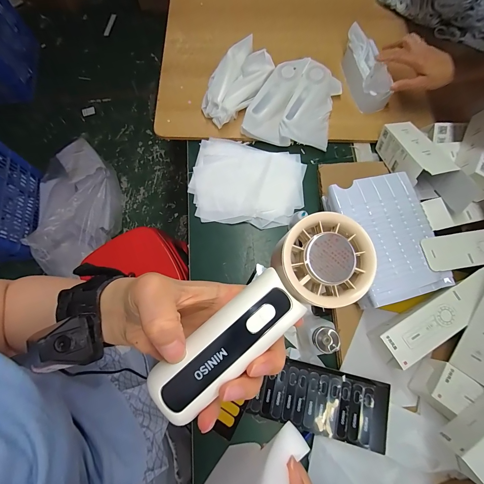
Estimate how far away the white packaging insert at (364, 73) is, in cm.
65.5
